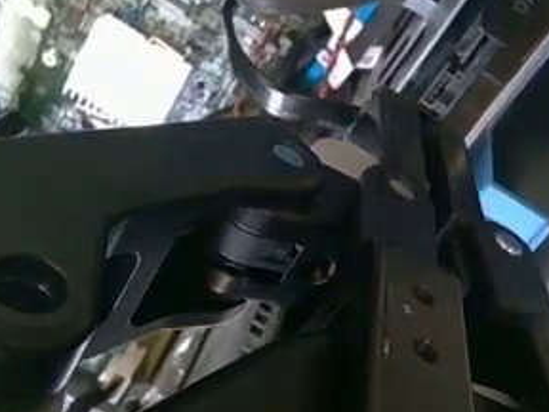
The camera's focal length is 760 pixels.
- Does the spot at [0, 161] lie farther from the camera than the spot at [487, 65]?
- No.
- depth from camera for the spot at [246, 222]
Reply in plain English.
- Looks like 10.8cm.
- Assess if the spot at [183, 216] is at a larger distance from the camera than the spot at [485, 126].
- No.
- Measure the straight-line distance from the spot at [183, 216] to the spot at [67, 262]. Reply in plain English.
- Somewhere around 2.1cm.
